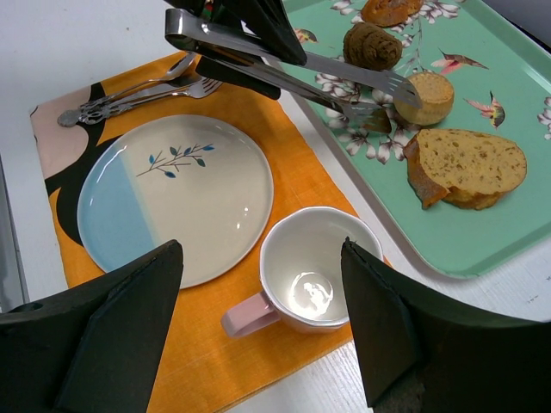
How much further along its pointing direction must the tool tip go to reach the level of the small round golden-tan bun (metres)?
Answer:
Approximately 0.257 metres.
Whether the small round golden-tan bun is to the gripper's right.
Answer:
yes
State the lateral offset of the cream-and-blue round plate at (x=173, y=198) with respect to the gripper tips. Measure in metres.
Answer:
It comes to 0.105 metres left.
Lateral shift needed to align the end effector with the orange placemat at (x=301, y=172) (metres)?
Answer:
It comes to 0.034 metres right.
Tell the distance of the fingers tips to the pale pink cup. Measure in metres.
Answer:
Something like 0.169 metres.
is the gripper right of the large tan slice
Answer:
no
